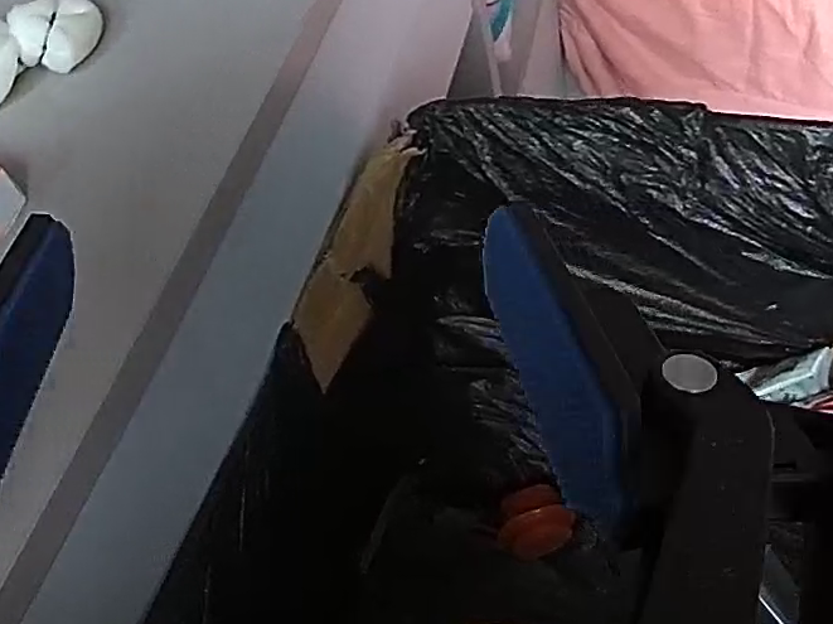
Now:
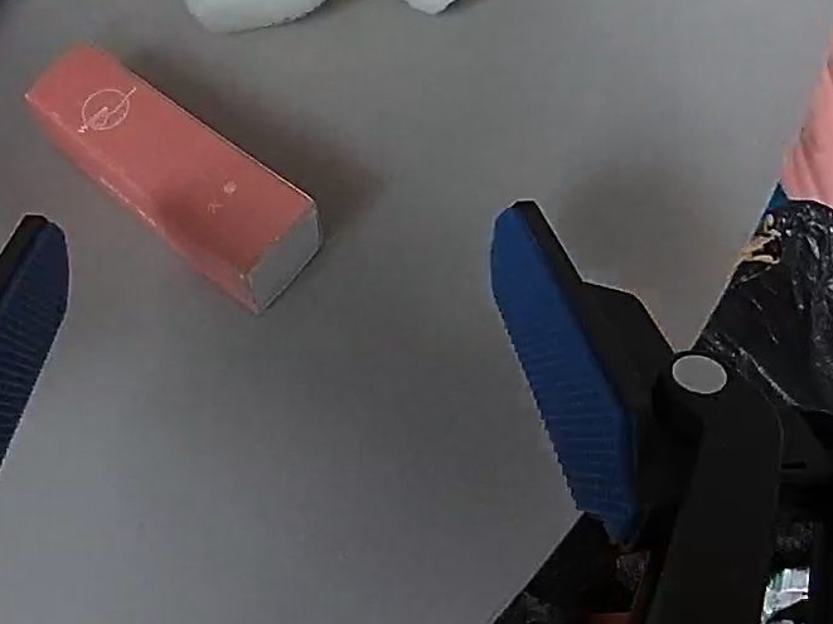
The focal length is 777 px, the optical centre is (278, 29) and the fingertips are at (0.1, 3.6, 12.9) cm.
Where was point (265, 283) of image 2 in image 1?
[0, 220]
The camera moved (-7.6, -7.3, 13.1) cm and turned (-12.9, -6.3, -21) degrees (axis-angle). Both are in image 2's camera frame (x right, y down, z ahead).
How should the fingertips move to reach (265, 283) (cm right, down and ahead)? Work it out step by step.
Same point in image 1: (0, 220)
Lens distortion: noticeable, but triangulation still works here
Corrected for the turn = (0, 220) rotated by (12.9, 6.3, 21) degrees = (79, -49)
Shift in y = -49 − 283 = -332 px
Pixels from centre = -49 − 29 = -78 px
Depth = (focal length × move down − pixels from centre × move ahead) / shift = (777 × (-7.3) − (-78) × 13.1) / (-332) = (-5672.1 − (-1021.8)) / (-332) = -4650.3 / (-332) = 14.0 cm
Right of the camera ≈ -0.3 cm
Down from the camera ≈ 4.8 cm
Offset = (right, down, depth) − fingertips = (-0.3, 4.8, 14.0) − (0.1, 3.6, 12.9) = (-0.4, 1.2, 1.1) cm
Would closing now pinch that exact spot? maybe
